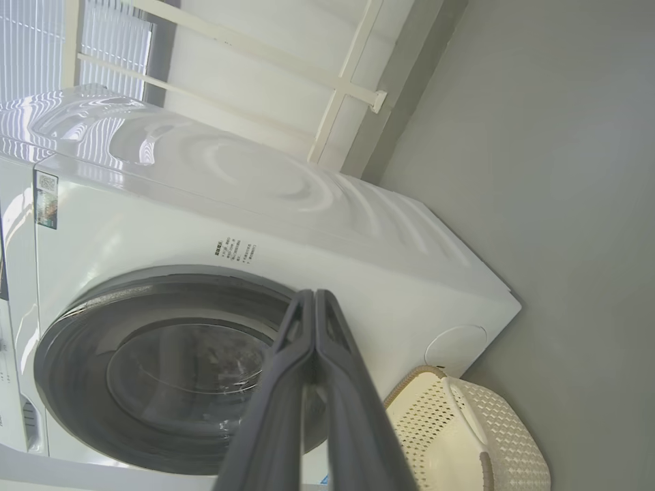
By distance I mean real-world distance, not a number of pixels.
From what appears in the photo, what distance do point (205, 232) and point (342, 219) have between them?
25.1 cm

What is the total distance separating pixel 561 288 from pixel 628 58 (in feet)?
1.213

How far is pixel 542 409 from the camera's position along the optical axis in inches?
19.04

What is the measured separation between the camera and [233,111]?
127.0 cm

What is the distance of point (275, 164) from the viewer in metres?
0.728

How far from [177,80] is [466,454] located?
4.566 feet

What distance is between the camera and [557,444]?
1.460 ft

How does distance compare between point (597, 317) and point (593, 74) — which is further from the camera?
point (593, 74)

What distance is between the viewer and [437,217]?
894 millimetres

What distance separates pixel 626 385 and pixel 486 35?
0.897m

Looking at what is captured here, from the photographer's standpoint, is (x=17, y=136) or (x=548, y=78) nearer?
(x=17, y=136)

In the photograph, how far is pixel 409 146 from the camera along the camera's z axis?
1.152 metres

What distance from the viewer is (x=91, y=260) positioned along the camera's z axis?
0.393 m

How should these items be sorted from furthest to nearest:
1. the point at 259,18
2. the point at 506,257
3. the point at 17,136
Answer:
the point at 259,18 > the point at 506,257 > the point at 17,136

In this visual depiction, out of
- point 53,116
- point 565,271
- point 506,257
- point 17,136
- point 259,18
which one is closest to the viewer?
point 17,136

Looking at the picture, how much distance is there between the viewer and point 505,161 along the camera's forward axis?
2.394 feet

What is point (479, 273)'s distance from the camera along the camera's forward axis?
618 millimetres

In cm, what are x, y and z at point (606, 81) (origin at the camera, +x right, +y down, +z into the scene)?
(44.5, -26.3, 56.8)

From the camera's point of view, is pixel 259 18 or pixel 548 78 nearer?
pixel 548 78

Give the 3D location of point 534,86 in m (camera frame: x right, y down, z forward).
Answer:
(0.414, -0.318, 0.716)

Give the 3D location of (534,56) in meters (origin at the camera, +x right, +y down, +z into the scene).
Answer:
(0.429, -0.393, 0.742)

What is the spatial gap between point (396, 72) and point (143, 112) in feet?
2.944

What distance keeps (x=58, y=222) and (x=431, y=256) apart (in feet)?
1.791
